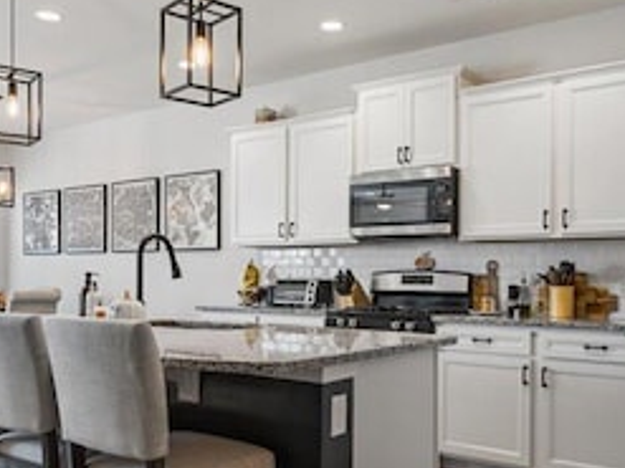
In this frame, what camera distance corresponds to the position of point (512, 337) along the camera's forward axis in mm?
3966

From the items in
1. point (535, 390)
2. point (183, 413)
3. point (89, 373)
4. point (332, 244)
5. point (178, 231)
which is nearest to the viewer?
point (89, 373)

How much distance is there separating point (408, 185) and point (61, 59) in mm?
2822

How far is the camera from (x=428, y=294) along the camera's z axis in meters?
4.77

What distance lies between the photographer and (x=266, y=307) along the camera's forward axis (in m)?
5.47

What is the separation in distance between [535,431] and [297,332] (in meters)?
1.62

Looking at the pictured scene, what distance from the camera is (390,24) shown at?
474 cm

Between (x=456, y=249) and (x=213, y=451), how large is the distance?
121 inches

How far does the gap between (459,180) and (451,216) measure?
229 mm

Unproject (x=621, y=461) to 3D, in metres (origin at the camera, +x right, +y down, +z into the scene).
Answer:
(1.58, 1.17, 3.52)

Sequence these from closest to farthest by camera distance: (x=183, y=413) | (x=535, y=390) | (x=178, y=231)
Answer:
(x=183, y=413) → (x=535, y=390) → (x=178, y=231)

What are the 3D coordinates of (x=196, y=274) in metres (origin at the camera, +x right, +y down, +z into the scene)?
(-1.04, 0.39, 6.47)

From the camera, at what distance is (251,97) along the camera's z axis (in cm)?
626

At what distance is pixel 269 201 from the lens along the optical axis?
18.3 feet

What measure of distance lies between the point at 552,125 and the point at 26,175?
6239 millimetres

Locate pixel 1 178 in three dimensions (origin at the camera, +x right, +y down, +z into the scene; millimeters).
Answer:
(-1878, -315, 4452)

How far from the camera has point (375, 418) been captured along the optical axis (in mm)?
2367

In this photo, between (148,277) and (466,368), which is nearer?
(466,368)

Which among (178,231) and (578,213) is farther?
(178,231)

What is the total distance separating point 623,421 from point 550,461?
460 mm

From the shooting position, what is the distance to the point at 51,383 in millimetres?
2136

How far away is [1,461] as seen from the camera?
2.31m
